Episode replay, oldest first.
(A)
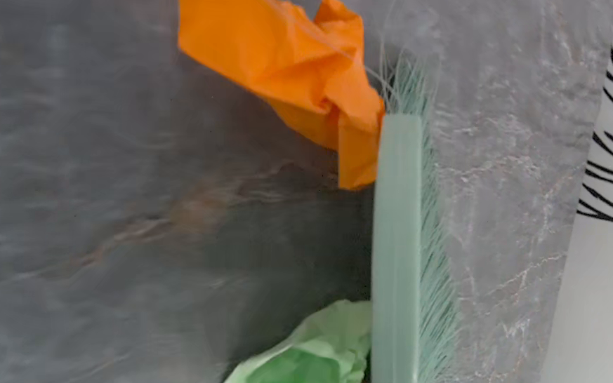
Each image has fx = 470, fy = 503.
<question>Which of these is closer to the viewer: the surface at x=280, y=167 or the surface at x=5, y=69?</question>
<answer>surface at x=5, y=69</answer>
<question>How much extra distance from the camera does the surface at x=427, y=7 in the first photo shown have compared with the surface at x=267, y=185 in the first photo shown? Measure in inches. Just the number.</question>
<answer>1.3</answer>
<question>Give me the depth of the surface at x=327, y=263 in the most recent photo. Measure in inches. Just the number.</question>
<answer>6.5</answer>
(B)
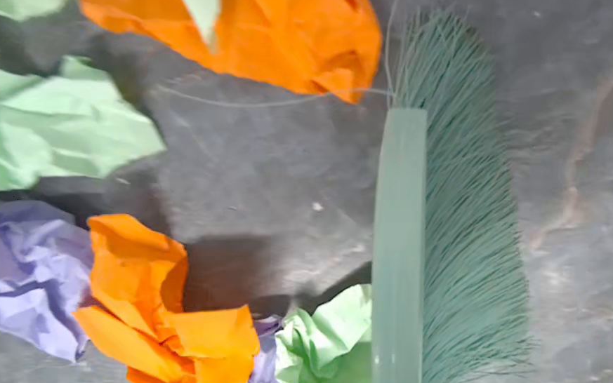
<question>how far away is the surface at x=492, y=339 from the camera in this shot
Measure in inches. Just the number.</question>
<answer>6.7</answer>
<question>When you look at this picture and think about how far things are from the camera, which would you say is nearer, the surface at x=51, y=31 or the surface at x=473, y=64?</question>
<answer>surface at x=473, y=64</answer>
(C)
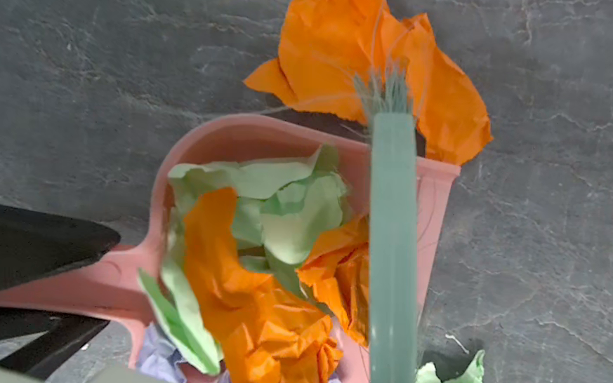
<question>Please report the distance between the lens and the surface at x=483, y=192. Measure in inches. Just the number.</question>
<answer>9.0</answer>
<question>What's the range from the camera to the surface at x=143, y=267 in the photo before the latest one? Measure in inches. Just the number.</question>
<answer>7.3</answer>
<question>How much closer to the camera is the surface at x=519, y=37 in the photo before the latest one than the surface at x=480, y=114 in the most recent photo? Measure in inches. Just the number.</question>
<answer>2.4</answer>
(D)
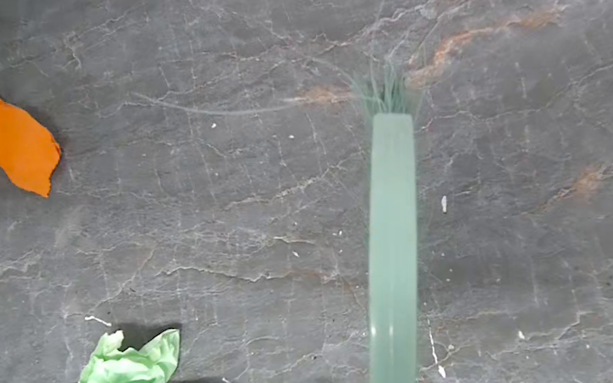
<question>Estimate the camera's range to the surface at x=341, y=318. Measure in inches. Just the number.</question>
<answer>10.2</answer>
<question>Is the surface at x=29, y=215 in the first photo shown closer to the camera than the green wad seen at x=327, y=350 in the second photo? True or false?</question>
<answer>true</answer>
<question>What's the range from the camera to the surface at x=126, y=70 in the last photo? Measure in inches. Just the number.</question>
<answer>12.7</answer>
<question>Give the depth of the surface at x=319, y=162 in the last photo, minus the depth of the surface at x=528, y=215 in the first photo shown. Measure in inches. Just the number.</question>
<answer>1.5</answer>
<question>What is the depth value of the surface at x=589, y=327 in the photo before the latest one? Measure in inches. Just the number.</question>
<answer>8.7</answer>
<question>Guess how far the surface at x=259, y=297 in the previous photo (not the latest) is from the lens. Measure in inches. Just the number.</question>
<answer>7.0</answer>
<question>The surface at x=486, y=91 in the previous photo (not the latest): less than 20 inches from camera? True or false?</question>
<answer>true</answer>
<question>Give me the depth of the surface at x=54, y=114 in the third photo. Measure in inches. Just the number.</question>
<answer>9.5</answer>
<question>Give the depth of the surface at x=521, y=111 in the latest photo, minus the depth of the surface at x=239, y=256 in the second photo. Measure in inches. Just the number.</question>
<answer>3.3</answer>
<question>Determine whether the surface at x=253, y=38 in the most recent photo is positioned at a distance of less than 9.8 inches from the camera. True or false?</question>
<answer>false</answer>
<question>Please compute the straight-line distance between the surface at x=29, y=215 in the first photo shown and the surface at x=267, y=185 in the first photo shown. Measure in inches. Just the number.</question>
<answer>2.3</answer>
